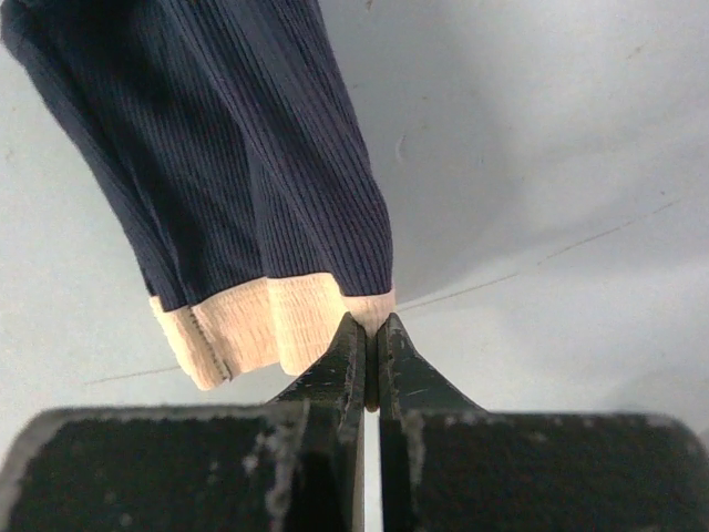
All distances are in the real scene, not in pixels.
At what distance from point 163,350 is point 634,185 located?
0.693ft

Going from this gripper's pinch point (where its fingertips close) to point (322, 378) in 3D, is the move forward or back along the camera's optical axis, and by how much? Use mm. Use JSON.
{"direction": "back", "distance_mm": 57}

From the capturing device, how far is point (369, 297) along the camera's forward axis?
0.452 ft

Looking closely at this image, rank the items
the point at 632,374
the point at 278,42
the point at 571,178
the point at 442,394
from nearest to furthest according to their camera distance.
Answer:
1. the point at 442,394
2. the point at 278,42
3. the point at 571,178
4. the point at 632,374

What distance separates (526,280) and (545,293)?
0.011 metres

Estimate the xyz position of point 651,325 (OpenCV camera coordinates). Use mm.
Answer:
(137, 27, 212)

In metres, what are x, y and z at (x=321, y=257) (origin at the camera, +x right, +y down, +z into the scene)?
(-0.010, -0.003, 0.155)

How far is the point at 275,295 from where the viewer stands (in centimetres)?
17.2

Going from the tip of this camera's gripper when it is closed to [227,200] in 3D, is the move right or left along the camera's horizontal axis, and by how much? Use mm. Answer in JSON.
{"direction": "left", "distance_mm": 52}

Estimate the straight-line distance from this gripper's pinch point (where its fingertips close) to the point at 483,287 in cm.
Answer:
7.4

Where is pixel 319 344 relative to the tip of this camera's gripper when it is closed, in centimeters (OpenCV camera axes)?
(-1.8, 1.0, 1.9)

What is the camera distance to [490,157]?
19.1 centimetres

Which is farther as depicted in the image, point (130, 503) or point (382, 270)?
point (382, 270)

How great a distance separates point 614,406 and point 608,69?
5.98 inches

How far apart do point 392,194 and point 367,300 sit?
6.8 cm

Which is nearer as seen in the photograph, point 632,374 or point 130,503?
point 130,503

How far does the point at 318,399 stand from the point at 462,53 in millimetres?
152

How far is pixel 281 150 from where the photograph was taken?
139mm

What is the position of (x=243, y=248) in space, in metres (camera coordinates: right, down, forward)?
(-0.042, -0.006, 0.182)

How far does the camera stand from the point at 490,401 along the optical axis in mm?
217

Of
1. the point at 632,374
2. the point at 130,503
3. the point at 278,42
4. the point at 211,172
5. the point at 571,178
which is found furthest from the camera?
the point at 632,374

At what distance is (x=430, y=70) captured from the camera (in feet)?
0.596

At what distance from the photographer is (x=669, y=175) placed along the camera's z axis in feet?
0.645

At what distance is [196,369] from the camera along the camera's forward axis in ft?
0.619

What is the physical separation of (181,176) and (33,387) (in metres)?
0.114

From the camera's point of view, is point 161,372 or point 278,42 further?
point 161,372

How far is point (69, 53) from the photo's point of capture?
0.156 m
